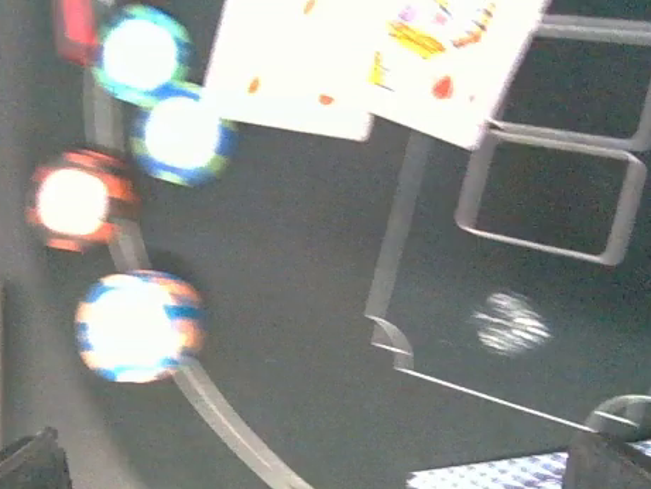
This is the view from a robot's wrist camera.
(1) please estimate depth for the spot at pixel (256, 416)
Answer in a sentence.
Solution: The spot at pixel (256, 416) has a depth from the camera of 198 millimetres.
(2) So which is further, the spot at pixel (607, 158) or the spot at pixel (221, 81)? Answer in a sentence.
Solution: Between the spot at pixel (221, 81) and the spot at pixel (607, 158), the one that lies farther from the camera is the spot at pixel (221, 81).
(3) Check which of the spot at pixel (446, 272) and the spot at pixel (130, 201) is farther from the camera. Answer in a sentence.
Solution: Of the pair the spot at pixel (446, 272) and the spot at pixel (130, 201), the one farther out is the spot at pixel (130, 201).
